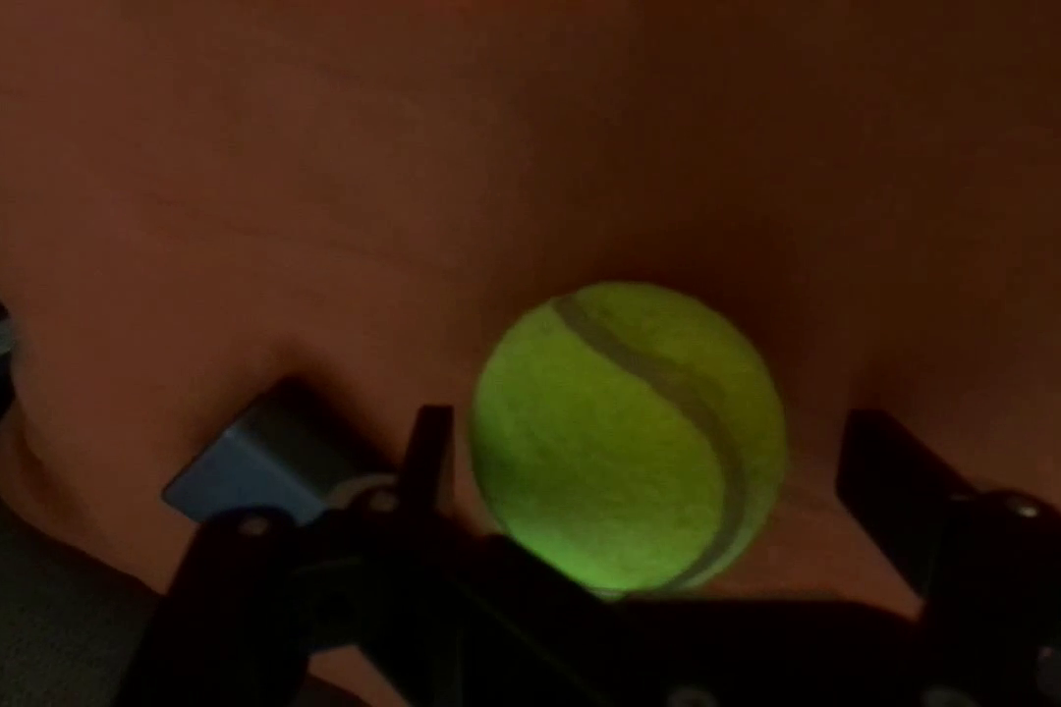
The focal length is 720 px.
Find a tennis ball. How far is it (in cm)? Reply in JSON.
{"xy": [632, 430], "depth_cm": 12.1}
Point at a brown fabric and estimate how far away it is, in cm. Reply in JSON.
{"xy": [295, 183], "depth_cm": 15.7}
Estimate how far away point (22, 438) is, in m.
0.289
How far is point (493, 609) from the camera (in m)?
0.084
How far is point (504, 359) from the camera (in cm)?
13.5
